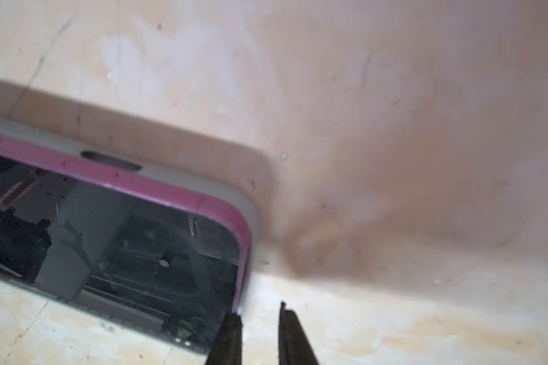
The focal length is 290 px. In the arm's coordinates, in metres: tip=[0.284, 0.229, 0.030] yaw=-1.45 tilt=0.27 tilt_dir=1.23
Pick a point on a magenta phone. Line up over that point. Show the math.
Magenta phone: pixel (127, 238)
Spot straight below the gripper: (268, 290)
Offset right in the picture ~ -0.049 m
Offset up in the picture ~ 0.022 m
Picture right, in the arm's axes = (cos(yaw), sin(yaw)) = (cos(-1.45), sin(-1.45)) = (0.121, -0.993)
Picture up, in the arm's axes = (-sin(yaw), cos(yaw)) = (0.993, 0.121)
Move = offset right * picture right + offset up * picture up = -0.049 * (0.121, -0.993) + 0.022 * (0.993, 0.121) = (0.016, 0.051) m
Target = tip + move = (0.284, 0.229) + (0.016, 0.051) = (0.300, 0.280) m
Distance to move = sqrt(0.016**2 + 0.051**2) = 0.053 m
Lined up before the move (within 0.02 m)? 0.053 >= 0.02, so no
